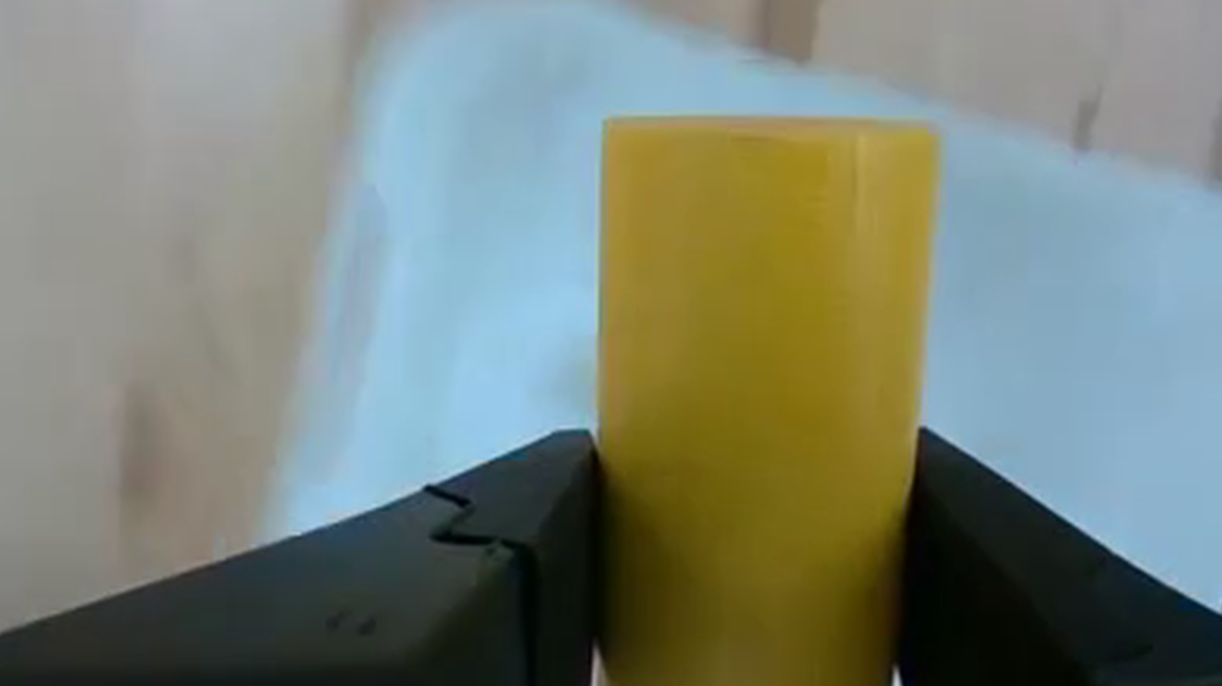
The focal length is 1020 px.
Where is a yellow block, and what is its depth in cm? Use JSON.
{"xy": [769, 214], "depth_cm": 8.1}
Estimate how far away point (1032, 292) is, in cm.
23.3
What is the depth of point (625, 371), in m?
0.090
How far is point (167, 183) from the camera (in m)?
0.237
